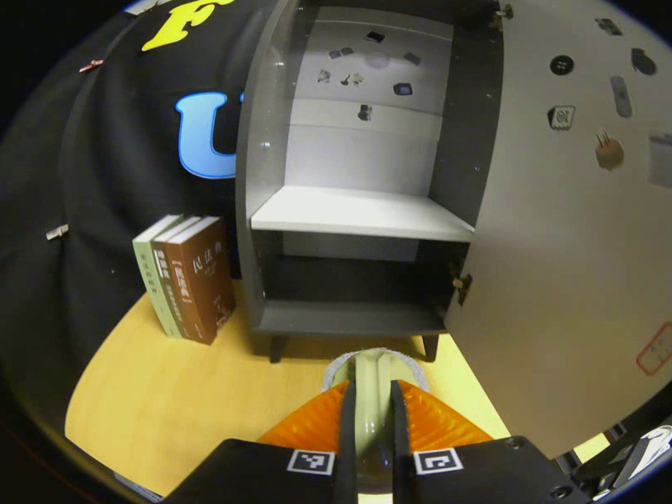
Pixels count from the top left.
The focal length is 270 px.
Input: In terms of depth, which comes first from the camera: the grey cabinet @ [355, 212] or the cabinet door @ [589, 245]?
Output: the cabinet door
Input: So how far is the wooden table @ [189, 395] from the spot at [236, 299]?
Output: 33.6 cm
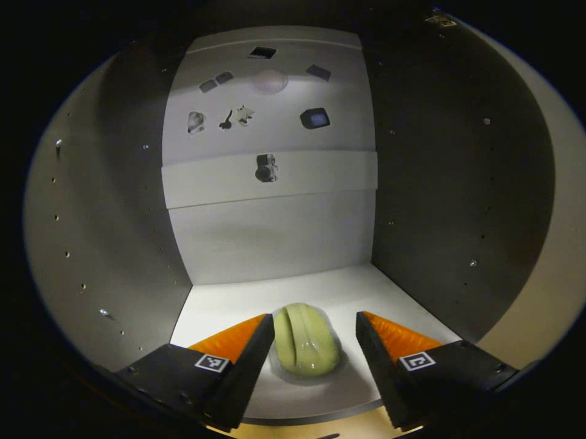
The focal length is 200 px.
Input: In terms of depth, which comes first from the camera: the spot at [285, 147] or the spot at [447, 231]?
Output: the spot at [447, 231]
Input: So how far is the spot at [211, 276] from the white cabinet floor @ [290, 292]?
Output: 14.6 cm
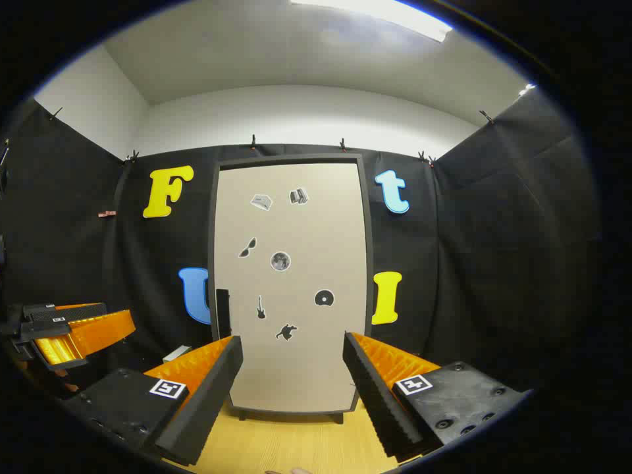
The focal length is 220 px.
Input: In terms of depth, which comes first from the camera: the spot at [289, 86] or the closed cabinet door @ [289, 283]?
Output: the closed cabinet door @ [289, 283]
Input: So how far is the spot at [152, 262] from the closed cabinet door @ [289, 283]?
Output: 82.2 cm
